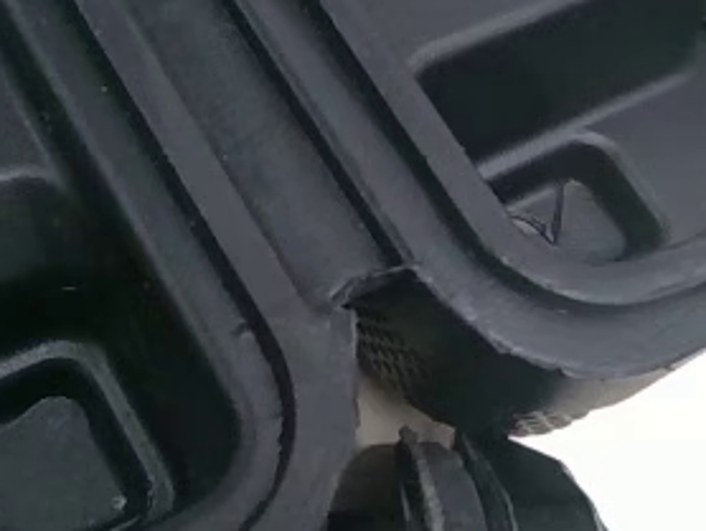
what is distance of the surface at (143, 344) to the camera
Answer:
8.1 centimetres.
What's the depth to the surface at (295, 247)?
Answer:
7.8 centimetres.
I want to know how far the surface at (308, 118) is from the camera.
Answer:
8.3 centimetres.
What's the camera depth reading for the surface at (85, 133)?
Answer:
8.1 centimetres.
Estimate the distance between the camera and the surface at (250, 179).
Answer:
8.0 centimetres.
What depth does the camera see the surface at (379, 268) at?
Answer:
7.8 centimetres.
